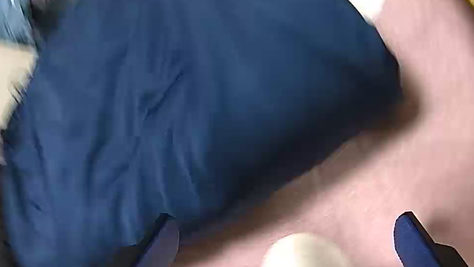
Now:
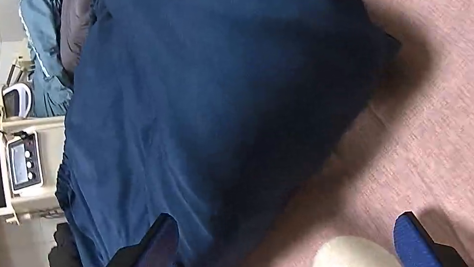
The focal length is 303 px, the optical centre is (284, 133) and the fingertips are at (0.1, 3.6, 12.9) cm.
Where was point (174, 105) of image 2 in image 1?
[219, 92]
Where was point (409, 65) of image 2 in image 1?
[399, 113]
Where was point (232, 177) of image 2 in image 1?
[252, 168]
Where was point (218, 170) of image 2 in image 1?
[241, 160]
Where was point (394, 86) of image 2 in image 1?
[384, 125]
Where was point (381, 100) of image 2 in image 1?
[370, 132]
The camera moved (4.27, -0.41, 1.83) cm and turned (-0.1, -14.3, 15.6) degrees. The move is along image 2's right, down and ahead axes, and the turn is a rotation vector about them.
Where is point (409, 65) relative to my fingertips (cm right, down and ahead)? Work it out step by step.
Match in image 1: (399, 113)
Lens distortion: significant, but it mostly cancels in the depth
Without the rotation = (399, 113) rotated by (0.1, 14.3, -15.6) degrees = (484, 64)
Parallax in x = 484 - 409 = 75 px
Pixels from centre = 484 - 284 = 200 px
Depth = (focal length * move right - pixels from centre * move ahead) / parallax = (303 * 4.27 - 200 * 1.83) / 75 = (1293.81 - 366) / 75 = 927.81 / 75 = 12.4 cm
Right of the camera: about 5.5 cm
Down from the camera: about -3.0 cm
From the fingertips = (right, down, depth) - fingertips = (5.5, -3.0, 12.4) - (0.1, 3.6, 12.9) = (5.4, -6.6, -0.5) cm
If I closed now, would that point be between the fingertips? no
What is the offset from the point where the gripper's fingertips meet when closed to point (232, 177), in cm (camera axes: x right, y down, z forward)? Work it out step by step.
Match in image 1: (252, 168)
Lens distortion: small
Without the rotation = (252, 168) rotated by (0.1, 14.3, -15.6) degrees = (338, 165)
Parallax in x = 338 - 232 = 106 px
Pixels from centre = 338 - 284 = 54 px
Depth = (focal length * move right - pixels from centre * move ahead) / parallax = (303 * 4.27 - 54 * 1.83) / 106 = (1293.81 - 98.82) / 106 = 1194.99 / 106 = 11.3 cm
Right of the camera = (x - centre x) * depth / focal length = (232 - 284) * 11.3 / 303 = -1.9 cm
Down from the camera = (y - centre y) * depth / focal length = (177 - 133) * 11.3 / 303 = 1.6 cm
From the fingertips = (right, down, depth) - fingertips = (-1.9, 1.6, 11.3) - (0.1, 3.6, 12.9) = (-2.0, -2.0, -1.6) cm
If I closed now, would that point be between the fingertips? no
